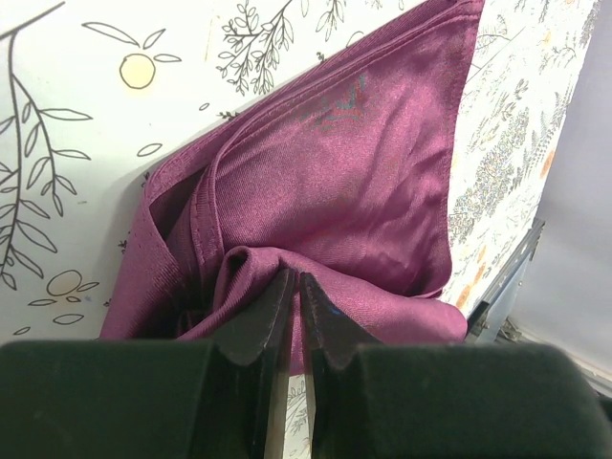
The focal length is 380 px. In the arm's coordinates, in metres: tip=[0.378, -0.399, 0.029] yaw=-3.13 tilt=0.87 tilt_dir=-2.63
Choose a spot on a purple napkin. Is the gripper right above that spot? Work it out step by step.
Purple napkin: pixel (323, 182)
Where the gripper would land: (295, 278)
Offset right in the picture ≈ 0.025 m
Offset up in the picture ≈ 0.031 m
Picture right, in the arm's axes = (cos(yaw), sin(yaw)) = (cos(-3.13), sin(-3.13)) = (-1.000, -0.012)
Picture up, in the arm's axes = (-sin(yaw), cos(yaw)) = (0.012, -1.000)
Move = offset right × picture right + offset up × picture up = 0.025 × (-1.000, -0.012) + 0.031 × (0.012, -1.000) = (-0.025, -0.031) m
Target = tip + move = (0.378, -0.399) + (-0.025, -0.031) = (0.353, -0.430) m
Length of the move = √((-0.025)² + (-0.031)²) = 0.040 m
Lined up (within 0.02 m)? 0.040 ≥ 0.02, so no
